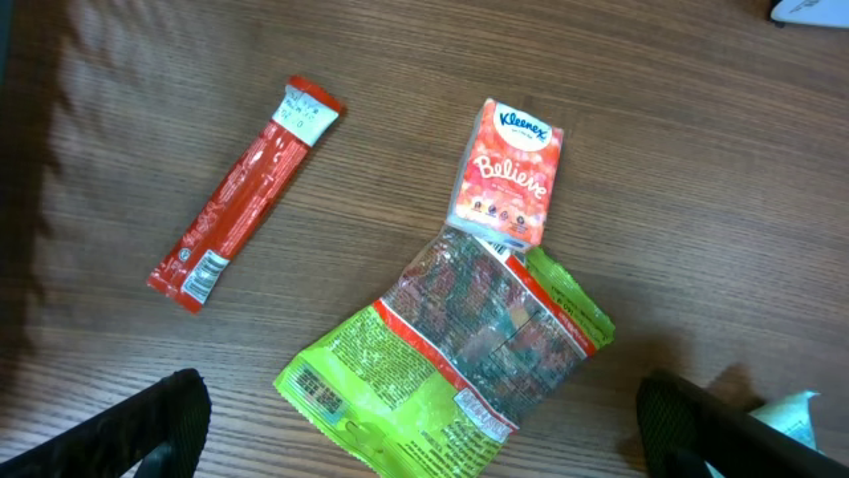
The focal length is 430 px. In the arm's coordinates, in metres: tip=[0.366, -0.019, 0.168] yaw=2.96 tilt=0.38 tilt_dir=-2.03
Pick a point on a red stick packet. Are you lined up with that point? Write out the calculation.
Red stick packet: at (183, 276)
Where the gripper would land: (394, 268)
Gap right in the picture ≈ -0.123 m
Gap up in the picture ≈ -0.003 m
Picture right, in the arm's axes = (cos(yaw), sin(yaw)) = (cos(2.96), sin(2.96)) = (-0.984, 0.181)
Picture up, in the arm's axes = (-sin(yaw), cos(yaw)) = (-0.181, -0.984)
Move = gap right * picture right + gap up * picture up = -0.123 * (-0.984, 0.181) + (-0.003) * (-0.181, -0.984) = (0.122, -0.019) m
Target = tip + move = (0.366, -0.019) + (0.122, -0.019) = (0.488, -0.038) m
Distance to move = sqrt(0.122^2 + (-0.019)^2) = 0.123 m
Lined up (within 0.02 m)? 0.123 >= 0.02, so no
